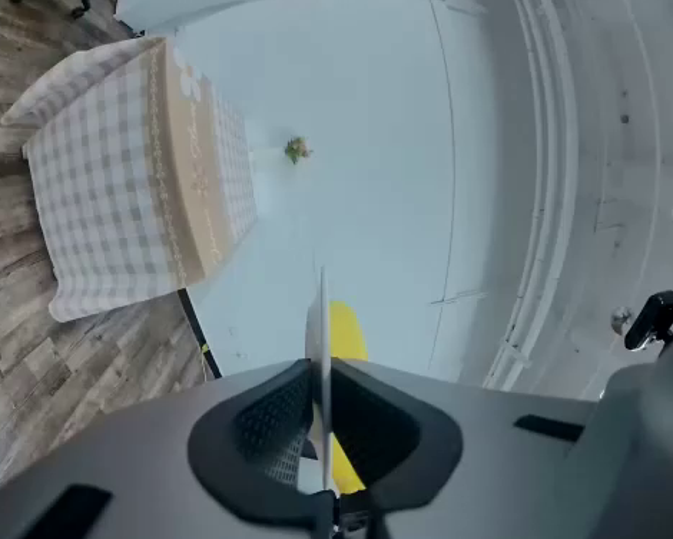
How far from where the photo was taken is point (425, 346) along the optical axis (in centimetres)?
185.0

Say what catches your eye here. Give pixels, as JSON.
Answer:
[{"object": "corn", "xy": [347, 331]}]

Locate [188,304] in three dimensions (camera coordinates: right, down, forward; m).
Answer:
(-1.056, 0.268, 1.338)

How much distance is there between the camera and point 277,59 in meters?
0.898

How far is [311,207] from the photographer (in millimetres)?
1274

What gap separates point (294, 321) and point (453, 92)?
1964mm

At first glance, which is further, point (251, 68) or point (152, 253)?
point (251, 68)

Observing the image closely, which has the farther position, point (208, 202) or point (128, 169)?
point (208, 202)

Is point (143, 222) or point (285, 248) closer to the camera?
point (143, 222)

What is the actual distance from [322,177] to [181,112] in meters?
0.921

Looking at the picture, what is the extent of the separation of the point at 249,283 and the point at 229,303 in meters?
0.227

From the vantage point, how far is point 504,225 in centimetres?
153.4

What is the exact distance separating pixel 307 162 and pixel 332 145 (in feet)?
0.603

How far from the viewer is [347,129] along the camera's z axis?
1.125 m

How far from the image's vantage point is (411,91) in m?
1.073

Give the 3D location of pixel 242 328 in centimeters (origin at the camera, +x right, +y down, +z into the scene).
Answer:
(-70.0, 45.9, 151.5)

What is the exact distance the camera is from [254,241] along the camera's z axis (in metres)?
1.293

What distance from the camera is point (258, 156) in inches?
42.99
